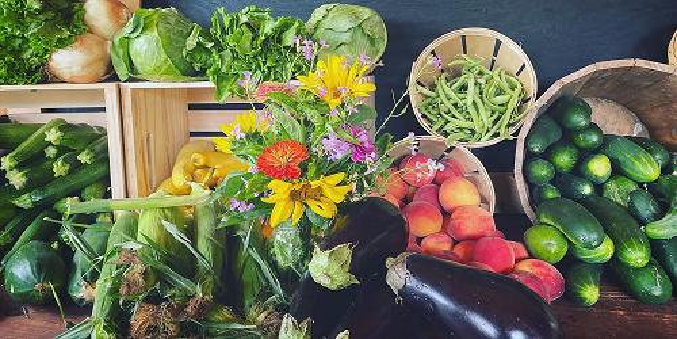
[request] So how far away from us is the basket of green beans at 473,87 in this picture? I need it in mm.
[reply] 1179
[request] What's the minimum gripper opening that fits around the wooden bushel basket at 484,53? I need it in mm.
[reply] 227
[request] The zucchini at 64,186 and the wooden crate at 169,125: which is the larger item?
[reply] wooden crate
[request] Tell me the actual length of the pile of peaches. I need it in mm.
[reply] 360
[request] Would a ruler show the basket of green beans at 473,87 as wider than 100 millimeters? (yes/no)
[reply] Yes.
